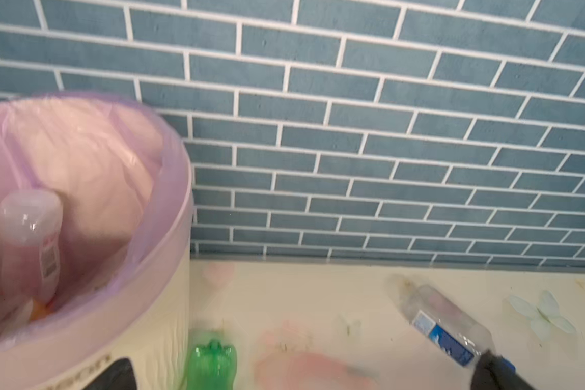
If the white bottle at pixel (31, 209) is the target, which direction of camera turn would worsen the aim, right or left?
right
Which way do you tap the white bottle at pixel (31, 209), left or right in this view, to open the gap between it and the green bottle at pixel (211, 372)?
left
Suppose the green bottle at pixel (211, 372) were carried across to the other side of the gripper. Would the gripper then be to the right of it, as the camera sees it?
no
